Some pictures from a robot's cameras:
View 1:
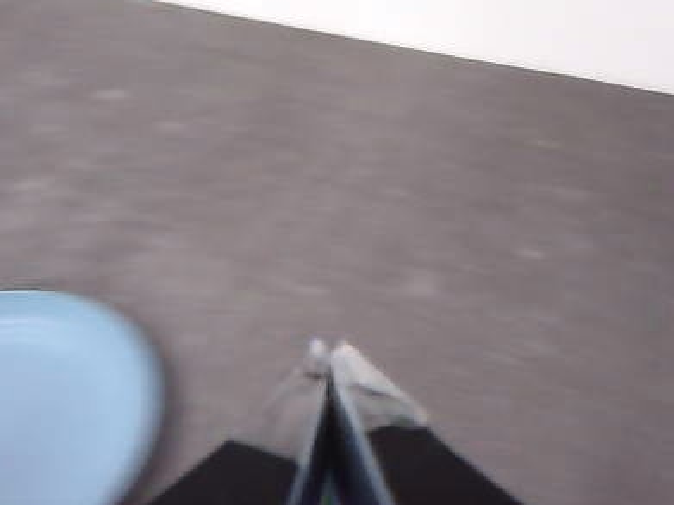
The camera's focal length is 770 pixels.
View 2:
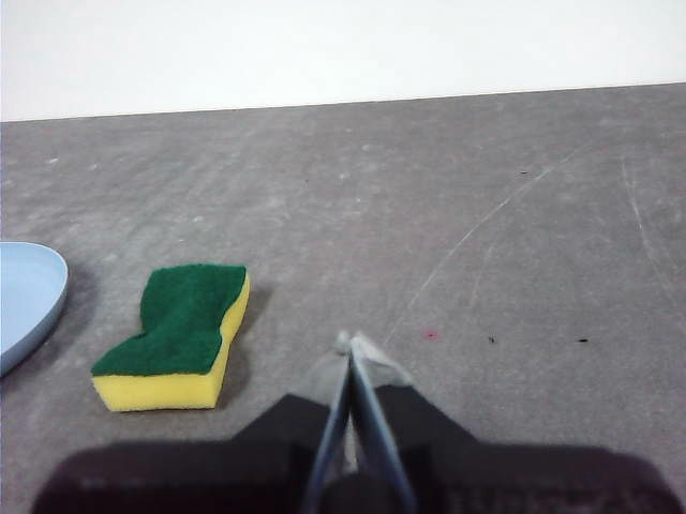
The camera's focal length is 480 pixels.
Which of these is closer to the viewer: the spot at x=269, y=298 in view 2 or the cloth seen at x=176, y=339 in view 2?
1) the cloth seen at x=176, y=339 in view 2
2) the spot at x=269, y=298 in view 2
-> 1
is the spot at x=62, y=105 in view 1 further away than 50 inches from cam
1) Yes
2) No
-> 2
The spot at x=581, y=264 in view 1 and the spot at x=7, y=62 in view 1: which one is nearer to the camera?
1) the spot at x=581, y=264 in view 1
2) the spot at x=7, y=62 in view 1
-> 1
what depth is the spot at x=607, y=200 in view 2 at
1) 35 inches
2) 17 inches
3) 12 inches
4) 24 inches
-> 2
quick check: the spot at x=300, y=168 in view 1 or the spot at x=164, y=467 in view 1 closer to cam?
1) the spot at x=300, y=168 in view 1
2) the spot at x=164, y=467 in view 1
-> 2
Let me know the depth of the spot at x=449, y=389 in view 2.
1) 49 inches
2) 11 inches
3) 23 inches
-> 2
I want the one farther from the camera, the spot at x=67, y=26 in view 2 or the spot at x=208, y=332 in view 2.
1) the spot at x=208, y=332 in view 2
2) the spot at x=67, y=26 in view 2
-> 2
